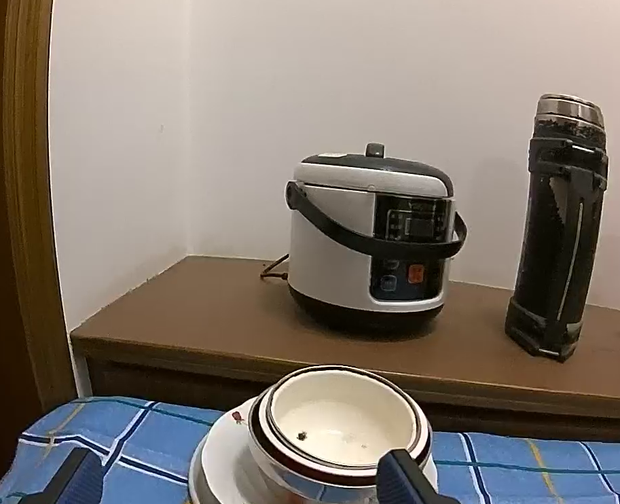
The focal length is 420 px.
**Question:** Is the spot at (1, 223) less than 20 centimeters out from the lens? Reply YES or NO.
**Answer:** NO

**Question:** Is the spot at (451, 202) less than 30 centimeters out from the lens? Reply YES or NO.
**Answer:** NO

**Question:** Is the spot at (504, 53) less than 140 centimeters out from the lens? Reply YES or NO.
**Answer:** YES

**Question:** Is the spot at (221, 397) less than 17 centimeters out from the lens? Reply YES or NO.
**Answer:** NO

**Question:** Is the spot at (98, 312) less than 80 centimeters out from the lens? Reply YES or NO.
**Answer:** YES

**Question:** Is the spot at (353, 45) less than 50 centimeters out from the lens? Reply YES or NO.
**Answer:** NO

